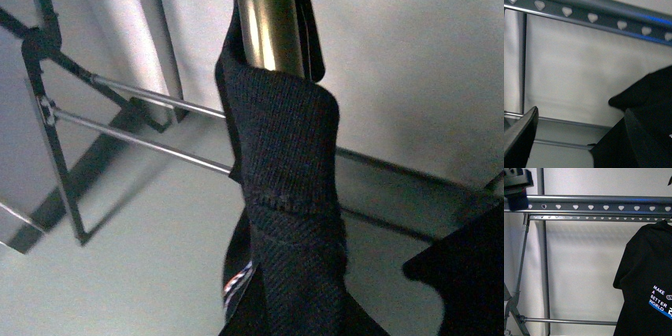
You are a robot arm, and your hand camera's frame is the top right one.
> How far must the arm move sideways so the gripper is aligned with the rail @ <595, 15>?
4.9 centimetres to the right
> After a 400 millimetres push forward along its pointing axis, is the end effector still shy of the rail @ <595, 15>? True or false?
false
